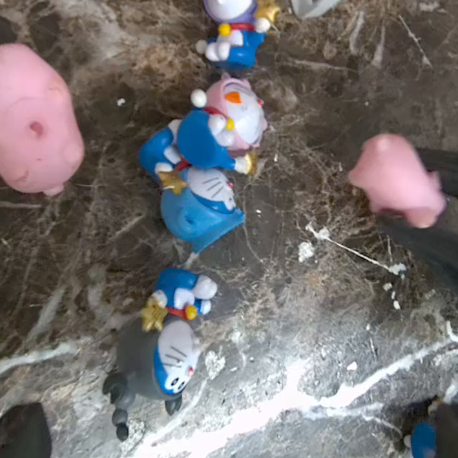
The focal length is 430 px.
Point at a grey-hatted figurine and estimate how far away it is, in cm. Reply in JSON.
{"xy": [159, 355], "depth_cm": 14.7}
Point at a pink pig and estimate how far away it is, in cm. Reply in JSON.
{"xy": [20, 116], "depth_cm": 13.8}
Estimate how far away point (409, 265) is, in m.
0.230
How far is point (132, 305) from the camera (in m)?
0.172
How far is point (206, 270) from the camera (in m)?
0.185
